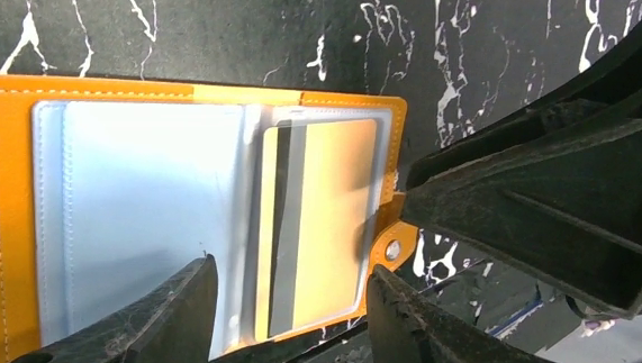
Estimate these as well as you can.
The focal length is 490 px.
Question: What's the z-distance of the spot at (632,288) from the camera?
Answer: around 15.5 centimetres

Question: In this photo, does the spot at (198,330) lie less than 20 centimetres from the point the shot was taken from?
Answer: yes

Question: Camera distance of the spot at (341,118)?
Answer: around 19.1 centimetres

Question: distance camera the spot at (135,70)
Answer: around 14.1 centimetres

Question: How far is the spot at (233,238) from where the picture was taken?
Answer: around 17.5 centimetres

